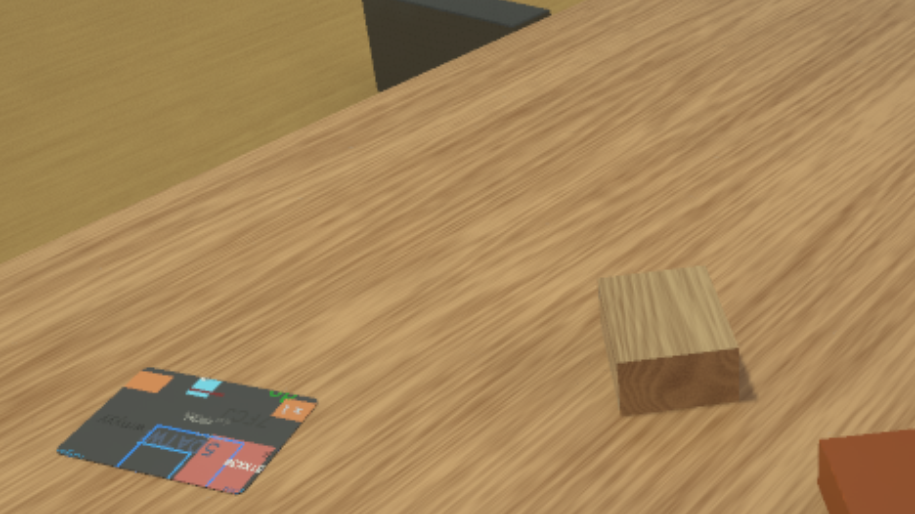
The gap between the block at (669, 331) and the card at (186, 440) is 11.6 cm.
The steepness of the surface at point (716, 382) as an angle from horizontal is 90°.
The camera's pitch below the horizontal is 31°.
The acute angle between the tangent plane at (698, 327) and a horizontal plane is 0°.
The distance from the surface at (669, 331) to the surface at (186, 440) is 18.9 cm.
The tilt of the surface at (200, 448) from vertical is 90°.
